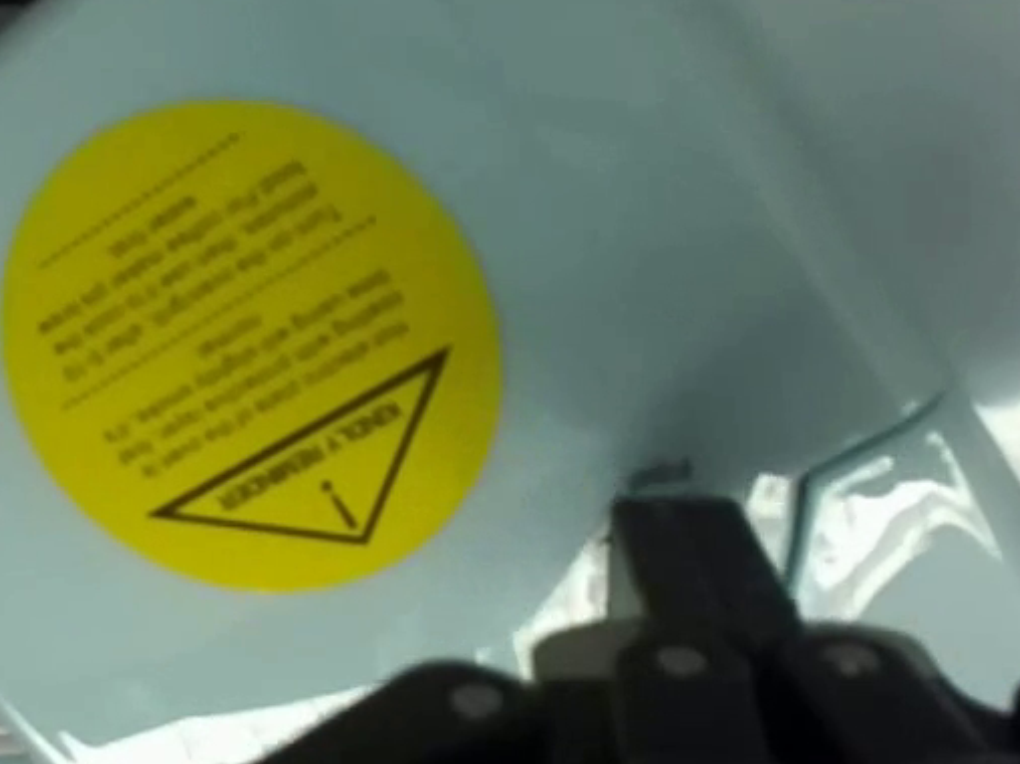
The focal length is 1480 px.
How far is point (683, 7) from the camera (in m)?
0.160
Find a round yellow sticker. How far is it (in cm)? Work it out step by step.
Location: (242, 302)
Opposite edges: (3, 345), (497, 345)
Apparent span = 497 - 3 = 494 px
Real span ≈ 6.4 cm
Distance = focal length × real span / apparent span = 1480 × 6.4 / 494 = 19.2 cm
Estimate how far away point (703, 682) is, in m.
0.124
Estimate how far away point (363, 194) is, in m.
0.173
